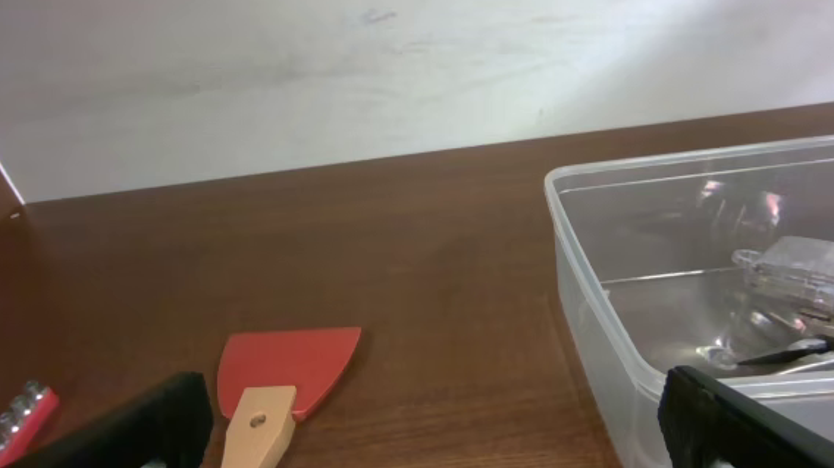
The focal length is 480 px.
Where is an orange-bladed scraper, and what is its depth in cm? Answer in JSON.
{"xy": [282, 366], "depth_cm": 31.5}
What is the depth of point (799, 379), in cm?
17.6
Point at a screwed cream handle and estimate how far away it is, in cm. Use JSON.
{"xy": [259, 432], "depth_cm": 26.8}
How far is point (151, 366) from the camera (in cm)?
35.0
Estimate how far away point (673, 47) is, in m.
0.57
